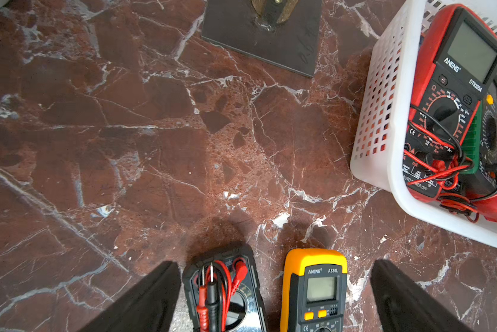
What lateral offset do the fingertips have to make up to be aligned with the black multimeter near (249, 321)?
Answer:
left by 0.9 inches
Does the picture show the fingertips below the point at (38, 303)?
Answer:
no
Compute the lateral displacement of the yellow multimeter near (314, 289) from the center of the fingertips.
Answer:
right by 1.6 inches
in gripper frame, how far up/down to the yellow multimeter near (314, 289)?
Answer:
down by 4.7 inches
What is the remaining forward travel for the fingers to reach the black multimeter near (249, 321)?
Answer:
1.6 inches
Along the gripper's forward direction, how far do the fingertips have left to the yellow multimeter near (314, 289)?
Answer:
2.6 inches
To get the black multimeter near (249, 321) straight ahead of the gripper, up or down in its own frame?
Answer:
down
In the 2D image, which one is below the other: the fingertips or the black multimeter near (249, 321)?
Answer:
the black multimeter near (249, 321)
